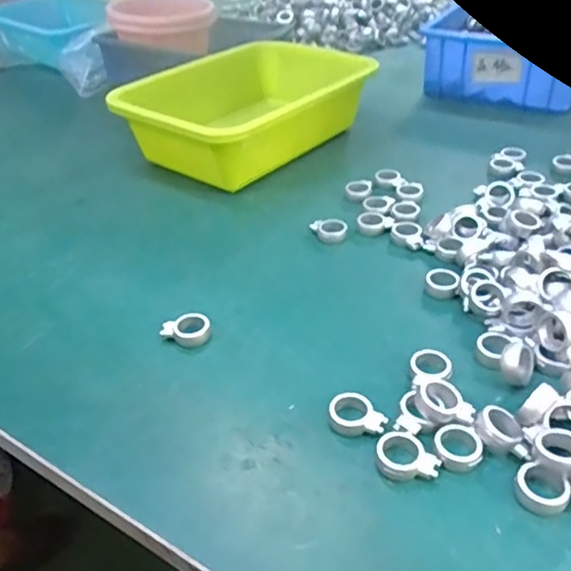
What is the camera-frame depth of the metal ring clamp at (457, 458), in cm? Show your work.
Edges: (435, 447), (483, 448)
True span parallel to the image plane ≈ 2.7 cm
Span in the image = √((483 − 435)² + (448 − 447)²) = 48 px
Focal length ≈ 580 px
Distance from the camera = focal length × true span ÷ span in the image = 580 × 2.7 ÷ 48 = 32.6 cm
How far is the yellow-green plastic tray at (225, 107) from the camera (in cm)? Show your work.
Edges: (139, 148), (378, 68)
True span parallel to the image plane ≈ 28.7 cm
Span in the image = √((378 − 139)² + (148 − 68)²) = 252 px
Distance from the camera = focal length × true span ÷ span in the image = 580 × 28.7 ÷ 252 = 66.1 cm
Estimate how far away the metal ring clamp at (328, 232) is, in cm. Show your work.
Edges: (310, 229), (347, 224)
True span parallel to the image plane ≈ 3.3 cm
Span in the image = √((347 − 310)² + (229 − 224)²) = 37 px
Distance from the camera = focal length × true span ÷ span in the image = 580 × 3.3 ÷ 37 = 51.7 cm
